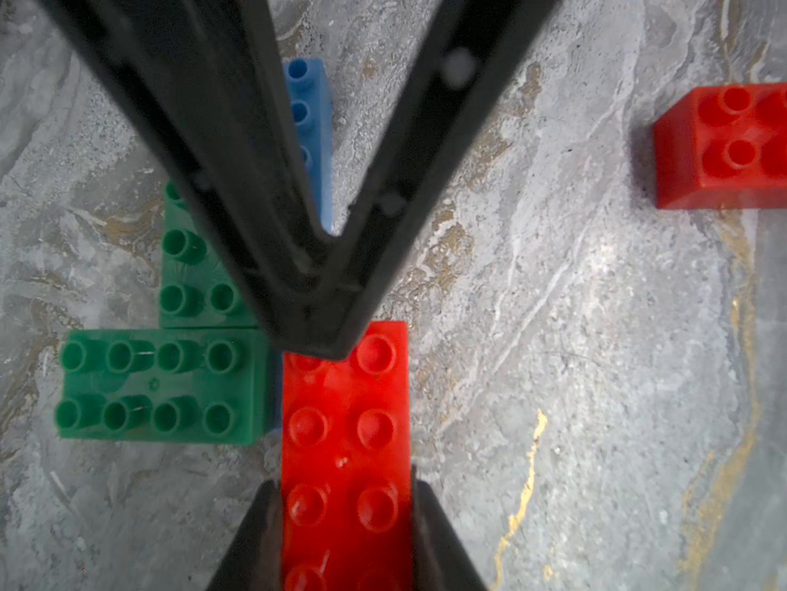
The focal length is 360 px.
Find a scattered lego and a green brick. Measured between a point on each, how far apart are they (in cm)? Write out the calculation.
Scattered lego: at (752, 144), depth ≈ 10.7 cm
Green brick: at (168, 386), depth ≈ 11.0 cm
Gap across the image ≈ 19.0 cm
Depth gap = 11.0 - 10.7 = 0.3 cm
Total distance = sqrt(gap across the image^2 + depth gap^2) = sqrt(19.0^2 + 0.3^2) = 19.0 cm
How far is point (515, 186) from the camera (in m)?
0.14
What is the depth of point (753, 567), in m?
0.11
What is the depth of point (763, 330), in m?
0.12
